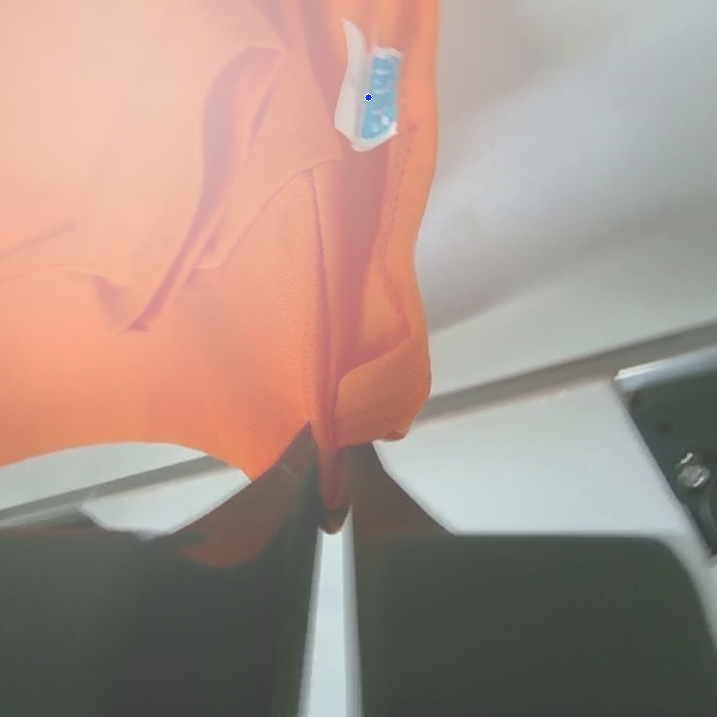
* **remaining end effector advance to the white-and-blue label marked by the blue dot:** 70 mm
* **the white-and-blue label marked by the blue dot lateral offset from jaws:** right 8 mm
